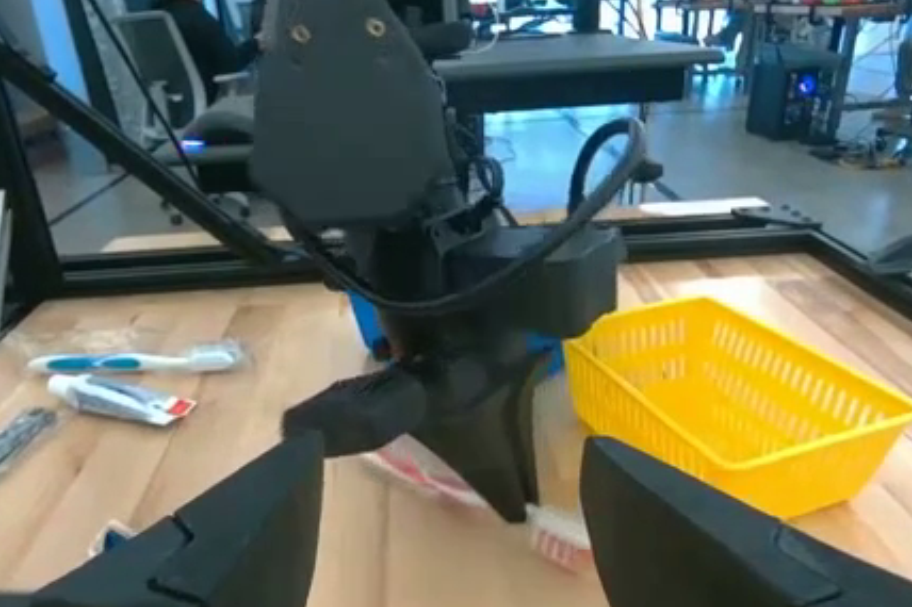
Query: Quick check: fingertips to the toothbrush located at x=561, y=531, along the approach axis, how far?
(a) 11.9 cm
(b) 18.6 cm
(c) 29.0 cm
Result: (b) 18.6 cm
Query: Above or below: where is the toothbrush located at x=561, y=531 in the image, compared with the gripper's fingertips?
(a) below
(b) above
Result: (a) below
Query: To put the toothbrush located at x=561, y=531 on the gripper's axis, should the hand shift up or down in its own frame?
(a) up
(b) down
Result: (b) down
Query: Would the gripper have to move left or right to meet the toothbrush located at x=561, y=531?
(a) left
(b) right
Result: (b) right
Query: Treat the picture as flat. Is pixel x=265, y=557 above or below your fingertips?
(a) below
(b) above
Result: (a) below
